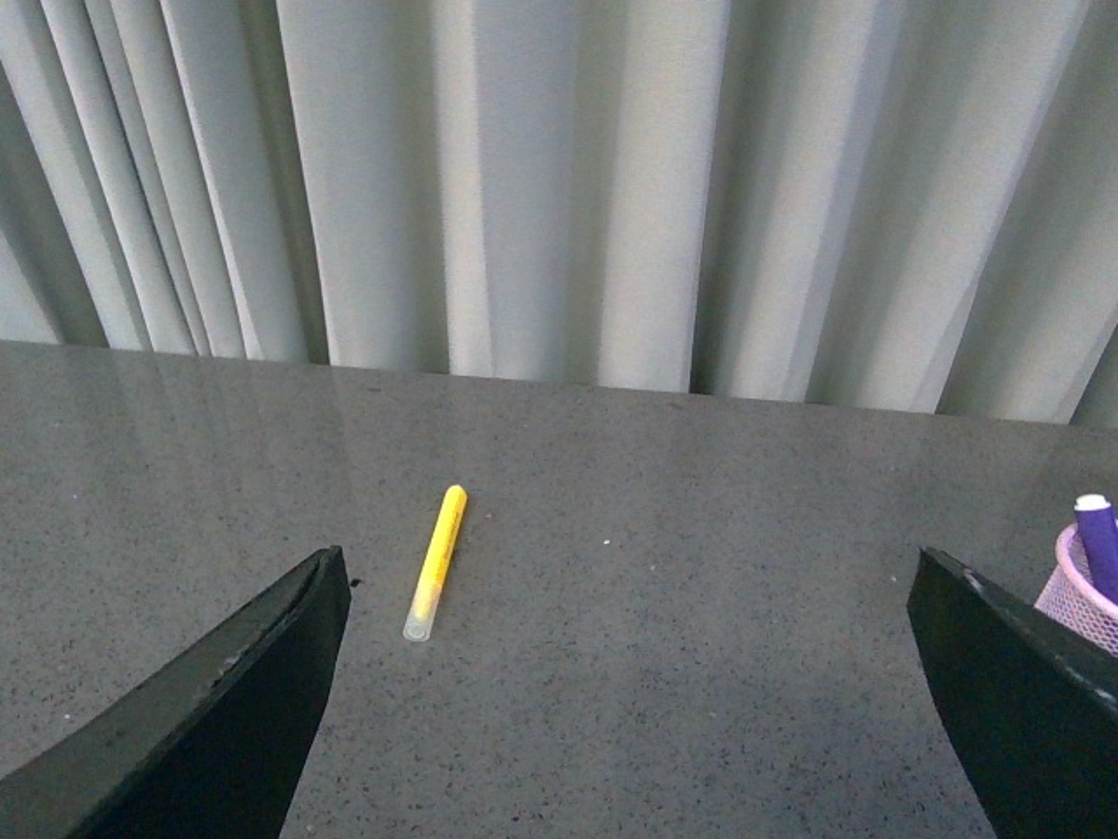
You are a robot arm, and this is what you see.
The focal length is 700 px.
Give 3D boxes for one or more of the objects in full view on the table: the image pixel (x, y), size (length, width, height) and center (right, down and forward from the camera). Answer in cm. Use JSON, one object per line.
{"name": "yellow marker", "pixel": [432, 575], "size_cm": [12.7, 1.6, 1.5], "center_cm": [-7.7, 8.9, 45.0]}

